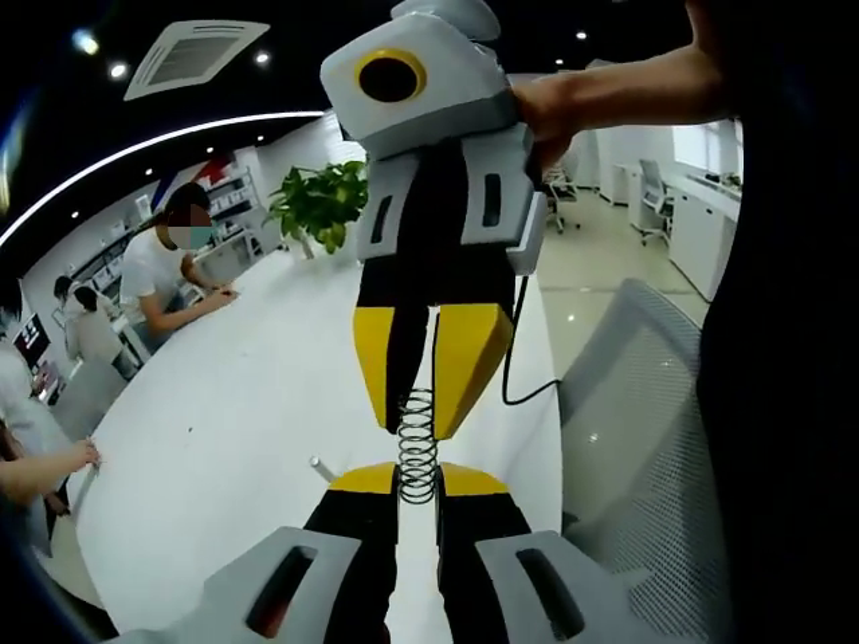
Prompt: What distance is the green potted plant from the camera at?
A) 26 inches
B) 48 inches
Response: A)

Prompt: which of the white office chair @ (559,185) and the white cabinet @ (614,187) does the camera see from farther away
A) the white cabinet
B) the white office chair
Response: A)

